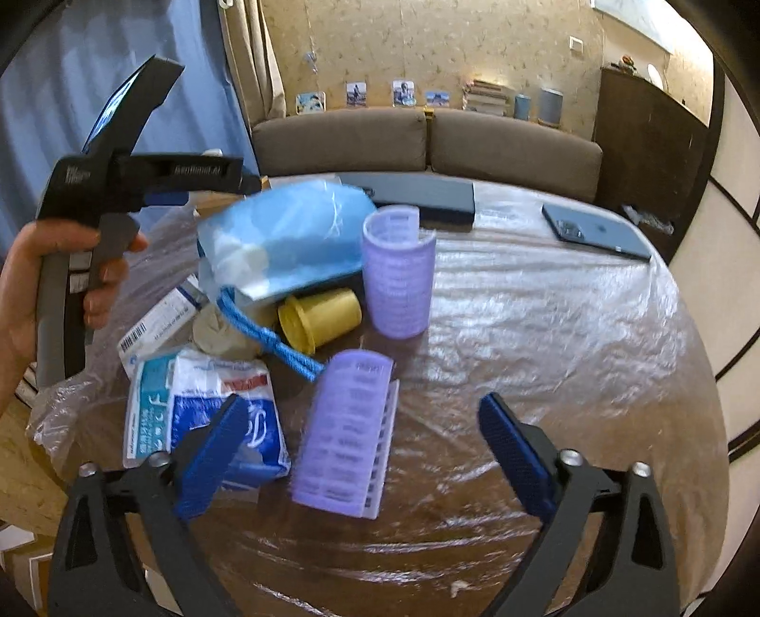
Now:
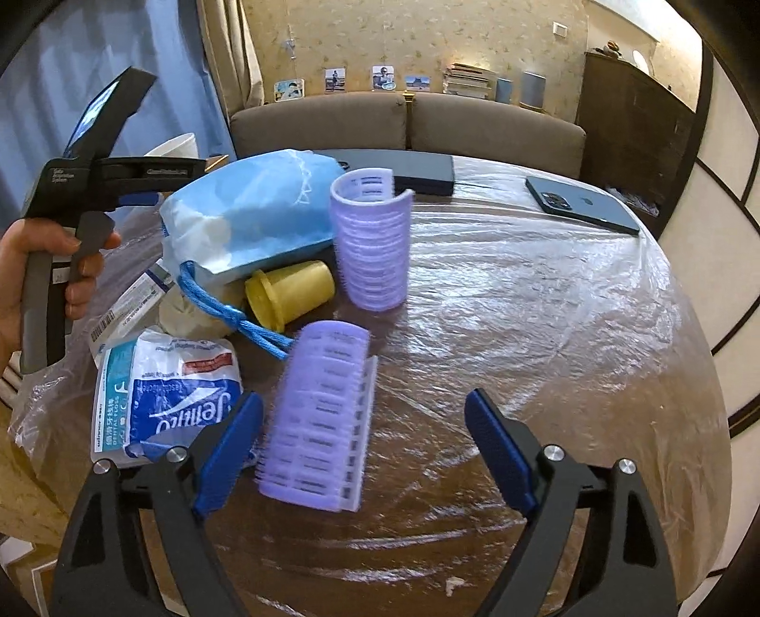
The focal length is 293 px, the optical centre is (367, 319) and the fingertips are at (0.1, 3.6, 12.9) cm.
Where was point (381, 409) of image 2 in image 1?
[401, 429]
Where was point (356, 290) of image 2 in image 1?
[381, 319]
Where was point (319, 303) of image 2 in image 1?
[347, 330]
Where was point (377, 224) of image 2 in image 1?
[404, 263]
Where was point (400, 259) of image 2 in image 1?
[423, 294]
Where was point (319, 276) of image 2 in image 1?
[348, 305]
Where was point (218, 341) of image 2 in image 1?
[253, 362]
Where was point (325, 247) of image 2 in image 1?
[353, 275]
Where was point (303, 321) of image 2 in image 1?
[333, 348]
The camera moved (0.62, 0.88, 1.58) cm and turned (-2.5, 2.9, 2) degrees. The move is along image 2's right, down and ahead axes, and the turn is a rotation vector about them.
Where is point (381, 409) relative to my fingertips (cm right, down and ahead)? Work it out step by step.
Match in image 1: (401, 429)
Lens distortion: small
Corrected for the turn = (401, 429) rotated by (2.5, -2.9, -2) degrees = (389, 413)
Disparity in x = 389 - 381 = 8 px, too small to triangulate
Depth: about 14.4 cm
Right of the camera: about 0.7 cm
Down from the camera: about 4.6 cm
From the fingertips = (right, down, depth) - fingertips = (0.7, 4.6, 14.4) - (0.1, 3.6, 12.9) = (0.6, 1.0, 1.5) cm
If I closed now, would that point be between the fingertips? maybe
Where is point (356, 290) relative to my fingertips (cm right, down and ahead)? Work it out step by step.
Match in image 1: (381, 319)
Lens distortion: small
Corrected for the turn = (381, 319) rotated by (2.5, -2.9, -2) degrees = (366, 306)
Disparity in y = 306 - 290 = 16 px
Pixels from centre = 306 - 319 = -13 px
Depth = (focal length * move down - pixels from centre * move ahead) / disparity = (293 * 0.88 - (-13) * 1.58) / 16 = (257.84 - (-20.54)) / 16 = 278.38 / 16 = 17.4 cm
Right of the camera = (x - centre x) * depth / focal length = (356 - 367) * 17.4 / 293 = -0.7 cm
Down from the camera = (y - centre y) * depth / focal length = (290 - 319) * 17.4 / 293 = -1.7 cm
From the fingertips = (right, down, depth) - fingertips = (-0.7, -1.7, 17.4) - (0.1, 3.6, 12.9) = (-0.8, -5.3, 4.5) cm
If I closed now, would that point be between the fingertips? no
